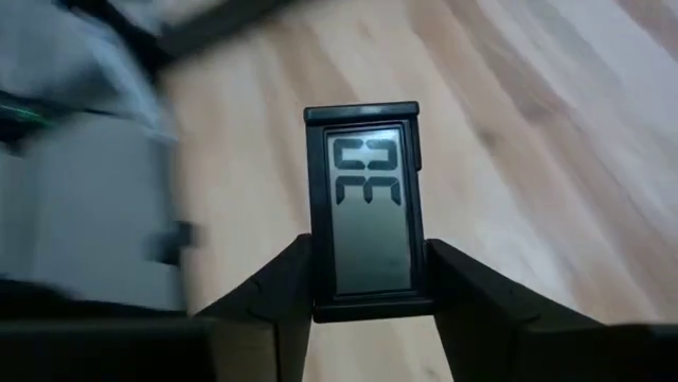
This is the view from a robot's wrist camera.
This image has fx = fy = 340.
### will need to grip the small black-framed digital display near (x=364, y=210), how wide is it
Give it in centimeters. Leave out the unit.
3.3

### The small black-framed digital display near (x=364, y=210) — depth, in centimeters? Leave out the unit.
10.4

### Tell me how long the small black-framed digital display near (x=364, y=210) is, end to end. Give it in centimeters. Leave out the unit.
6.5

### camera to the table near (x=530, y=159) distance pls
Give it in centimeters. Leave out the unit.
29.8

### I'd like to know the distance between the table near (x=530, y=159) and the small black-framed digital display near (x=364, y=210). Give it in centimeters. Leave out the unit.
25.4

